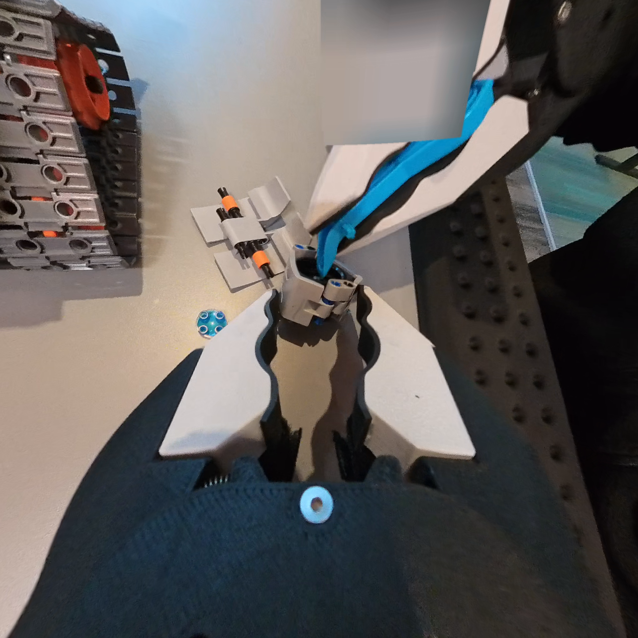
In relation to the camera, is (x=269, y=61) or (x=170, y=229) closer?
(x=170, y=229)

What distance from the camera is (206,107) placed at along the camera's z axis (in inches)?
7.38

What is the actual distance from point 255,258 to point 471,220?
167 mm

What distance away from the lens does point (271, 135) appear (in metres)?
0.198

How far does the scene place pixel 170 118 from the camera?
176mm

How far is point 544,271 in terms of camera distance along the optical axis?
23.4cm

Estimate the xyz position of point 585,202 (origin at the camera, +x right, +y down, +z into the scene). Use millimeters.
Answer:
(1828, -801, 1835)

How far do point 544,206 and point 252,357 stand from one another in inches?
88.63

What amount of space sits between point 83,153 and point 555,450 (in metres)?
0.278

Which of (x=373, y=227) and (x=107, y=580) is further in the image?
(x=373, y=227)

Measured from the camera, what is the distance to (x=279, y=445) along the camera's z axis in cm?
13.9

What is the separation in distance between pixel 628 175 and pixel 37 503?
3514 millimetres

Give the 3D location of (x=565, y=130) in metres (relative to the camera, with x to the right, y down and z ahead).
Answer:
(0.221, -0.170, 0.241)

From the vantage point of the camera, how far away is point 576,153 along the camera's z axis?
200.0 cm

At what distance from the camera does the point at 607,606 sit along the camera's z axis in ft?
0.474

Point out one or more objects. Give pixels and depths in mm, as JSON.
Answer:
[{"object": "table", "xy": [207, 104], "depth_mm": 188}, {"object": "small grey block assy", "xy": [318, 293], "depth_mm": 123}]

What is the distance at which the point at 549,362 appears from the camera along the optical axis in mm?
186
